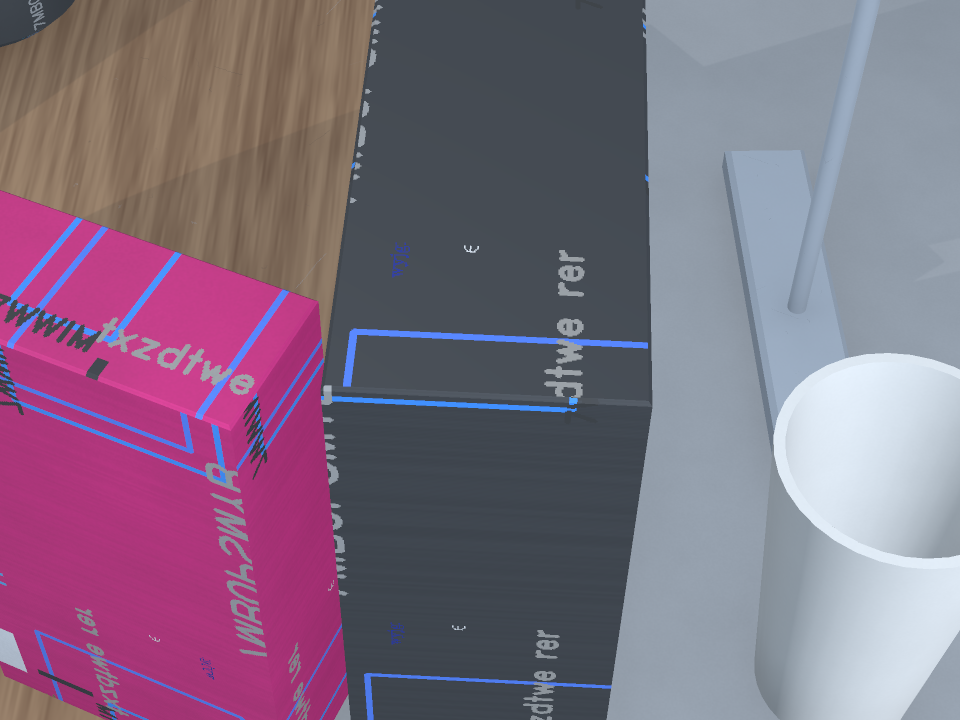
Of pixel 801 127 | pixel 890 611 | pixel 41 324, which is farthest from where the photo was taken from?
pixel 801 127

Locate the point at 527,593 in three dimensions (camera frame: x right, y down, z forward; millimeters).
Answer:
(10, 51, 380)

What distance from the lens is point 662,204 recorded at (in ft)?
2.110

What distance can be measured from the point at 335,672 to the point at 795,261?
231 millimetres

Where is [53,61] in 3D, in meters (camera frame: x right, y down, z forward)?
(-0.170, -0.119, 0.687)

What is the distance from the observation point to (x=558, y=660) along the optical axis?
0.402 meters

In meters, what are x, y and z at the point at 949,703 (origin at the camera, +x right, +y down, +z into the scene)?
(0.139, 0.102, 0.512)

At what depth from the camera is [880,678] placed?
46.4cm

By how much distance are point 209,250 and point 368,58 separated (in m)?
0.246

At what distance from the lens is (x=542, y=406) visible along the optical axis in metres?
0.328

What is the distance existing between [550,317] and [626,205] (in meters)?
0.035

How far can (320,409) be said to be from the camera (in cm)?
40.2

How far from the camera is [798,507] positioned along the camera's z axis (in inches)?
16.64

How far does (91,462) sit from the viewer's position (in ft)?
1.279

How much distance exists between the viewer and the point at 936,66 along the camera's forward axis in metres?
0.695

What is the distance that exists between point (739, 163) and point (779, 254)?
47mm

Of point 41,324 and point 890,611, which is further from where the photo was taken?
point 890,611

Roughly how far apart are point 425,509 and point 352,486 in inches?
0.65

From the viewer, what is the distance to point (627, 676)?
0.516 metres

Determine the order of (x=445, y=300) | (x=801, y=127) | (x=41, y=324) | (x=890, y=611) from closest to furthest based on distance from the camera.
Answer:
(x=445, y=300) < (x=41, y=324) < (x=890, y=611) < (x=801, y=127)

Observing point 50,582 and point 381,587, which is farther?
point 50,582

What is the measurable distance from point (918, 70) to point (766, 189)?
0.109 meters

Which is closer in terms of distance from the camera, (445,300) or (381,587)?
(445,300)
